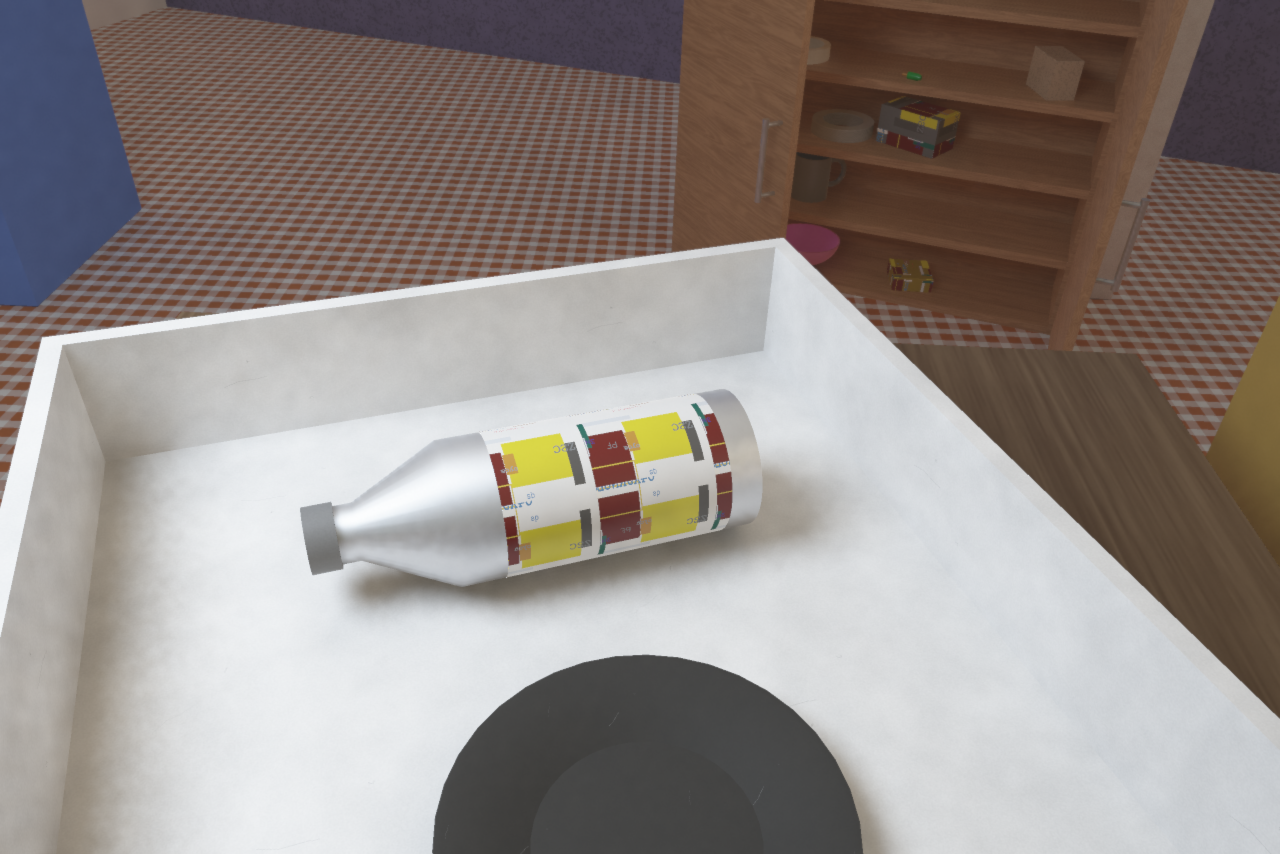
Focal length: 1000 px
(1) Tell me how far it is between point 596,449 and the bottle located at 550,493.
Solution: ~29 millimeters
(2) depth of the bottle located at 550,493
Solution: ~430 millimeters
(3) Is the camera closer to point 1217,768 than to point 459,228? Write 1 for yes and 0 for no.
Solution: 1
